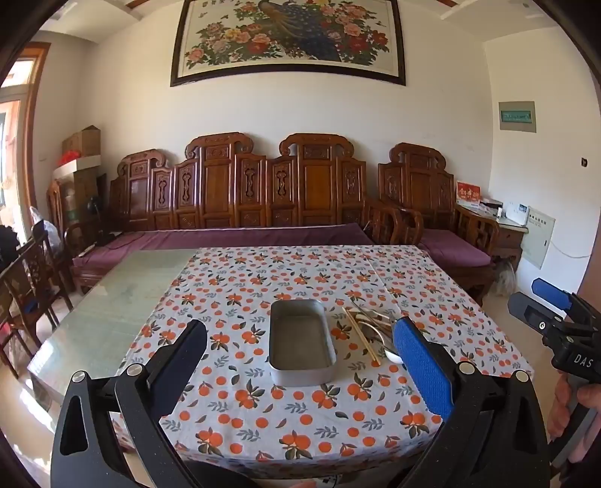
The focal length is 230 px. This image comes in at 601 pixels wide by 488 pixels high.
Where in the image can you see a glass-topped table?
(113,304)

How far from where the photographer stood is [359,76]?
128.7cm

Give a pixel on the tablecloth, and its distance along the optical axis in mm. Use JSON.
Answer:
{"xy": [263, 420], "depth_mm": 312}

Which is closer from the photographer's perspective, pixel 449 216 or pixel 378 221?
pixel 378 221

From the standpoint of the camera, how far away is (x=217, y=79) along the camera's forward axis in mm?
1264

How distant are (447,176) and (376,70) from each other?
1.025m

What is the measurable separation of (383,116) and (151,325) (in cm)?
184.9

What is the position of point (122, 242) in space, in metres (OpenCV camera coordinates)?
(-1.287, -0.096, 1.306)

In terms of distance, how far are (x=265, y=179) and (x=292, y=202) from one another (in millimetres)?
254

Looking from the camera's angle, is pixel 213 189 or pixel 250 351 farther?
pixel 213 189

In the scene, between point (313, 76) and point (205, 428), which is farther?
point (313, 76)

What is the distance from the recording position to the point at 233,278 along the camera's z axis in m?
0.733

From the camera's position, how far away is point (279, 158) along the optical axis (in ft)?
4.935

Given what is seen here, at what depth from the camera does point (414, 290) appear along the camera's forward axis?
0.672 metres

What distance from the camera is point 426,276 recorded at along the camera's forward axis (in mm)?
754

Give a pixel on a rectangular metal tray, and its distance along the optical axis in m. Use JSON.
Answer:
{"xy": [302, 342], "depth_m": 0.488}

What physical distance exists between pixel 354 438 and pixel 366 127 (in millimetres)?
1764

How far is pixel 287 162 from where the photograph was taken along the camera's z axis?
1.511 m

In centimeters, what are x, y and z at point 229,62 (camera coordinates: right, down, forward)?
(-52.3, -142.4, 119.7)

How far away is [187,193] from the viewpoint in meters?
1.516
